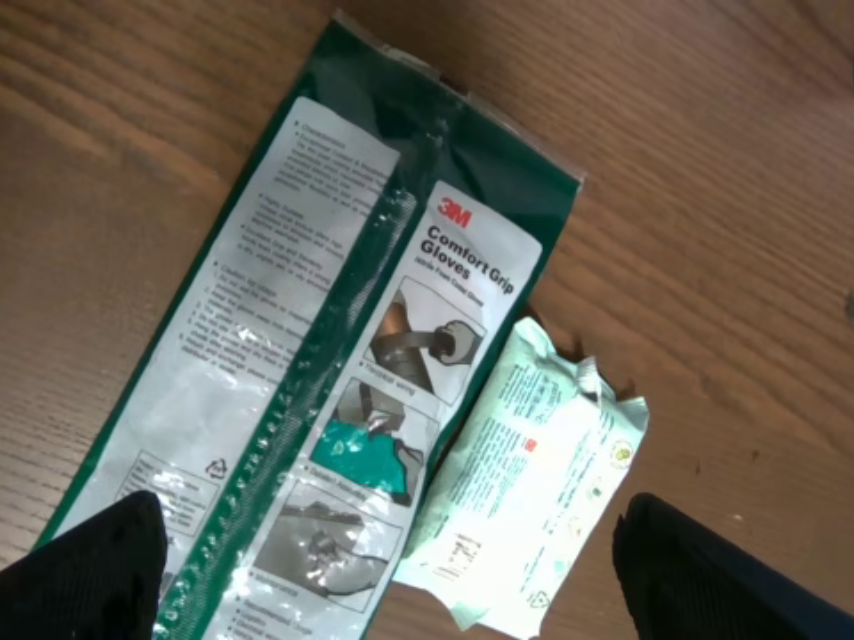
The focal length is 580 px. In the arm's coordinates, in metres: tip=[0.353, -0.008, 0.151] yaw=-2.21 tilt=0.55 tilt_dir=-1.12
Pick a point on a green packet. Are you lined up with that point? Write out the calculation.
Green packet: pixel (317, 361)
Going straight down, the gripper lands at: (286, 410)
Error right in the picture ≈ 0.011 m
Error up in the picture ≈ 0.020 m
Picture right, in the arm's axes = (cos(yaw), sin(yaw)) = (cos(-2.21), sin(-2.21)) = (-0.597, -0.803)
Picture up, in the arm's axes = (-sin(yaw), cos(yaw)) = (0.803, -0.597)
Move = error right × picture right + error up × picture up = 0.011 × (-0.597, -0.803) + 0.020 × (0.803, -0.597) = (0.009, -0.021) m
New position = tip + move = (0.353, -0.008) + (0.009, -0.021) = (0.362, -0.029) m
Length of the move = √(0.009² + (-0.021)²) = 0.023 m
Lined up (within 0.02 m)? 0.023 ≥ 0.02, so no
